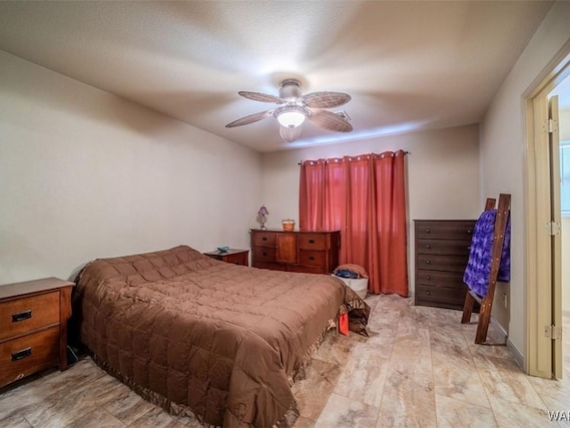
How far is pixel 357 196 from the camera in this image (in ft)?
14.1

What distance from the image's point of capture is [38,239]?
222cm

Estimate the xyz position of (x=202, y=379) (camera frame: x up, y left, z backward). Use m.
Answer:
(-0.94, 0.47, -1.49)

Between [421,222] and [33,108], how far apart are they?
4.28 m

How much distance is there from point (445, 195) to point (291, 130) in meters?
2.63

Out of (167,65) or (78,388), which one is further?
(167,65)

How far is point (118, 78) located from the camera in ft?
7.98

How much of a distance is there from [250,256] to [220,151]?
1.89 m

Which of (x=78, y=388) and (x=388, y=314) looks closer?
(x=78, y=388)

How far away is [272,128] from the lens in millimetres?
3755

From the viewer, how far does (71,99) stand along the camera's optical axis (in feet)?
7.98

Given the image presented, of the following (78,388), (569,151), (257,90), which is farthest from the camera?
(569,151)

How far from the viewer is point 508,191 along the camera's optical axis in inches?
93.7

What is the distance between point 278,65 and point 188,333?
213cm

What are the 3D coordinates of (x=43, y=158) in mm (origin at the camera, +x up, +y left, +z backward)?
(476, 2085, -2252)

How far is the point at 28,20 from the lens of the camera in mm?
1733

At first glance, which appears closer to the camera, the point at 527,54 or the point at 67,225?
the point at 527,54

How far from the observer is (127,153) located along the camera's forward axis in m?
2.89

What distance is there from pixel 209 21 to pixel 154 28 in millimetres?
408

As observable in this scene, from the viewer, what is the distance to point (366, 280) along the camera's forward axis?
3845 millimetres

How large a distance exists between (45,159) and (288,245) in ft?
10.2

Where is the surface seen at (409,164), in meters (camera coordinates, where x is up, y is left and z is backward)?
(0.75, -1.90, -4.03)

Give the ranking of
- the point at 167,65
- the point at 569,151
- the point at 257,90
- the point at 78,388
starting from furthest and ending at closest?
the point at 569,151
the point at 257,90
the point at 167,65
the point at 78,388
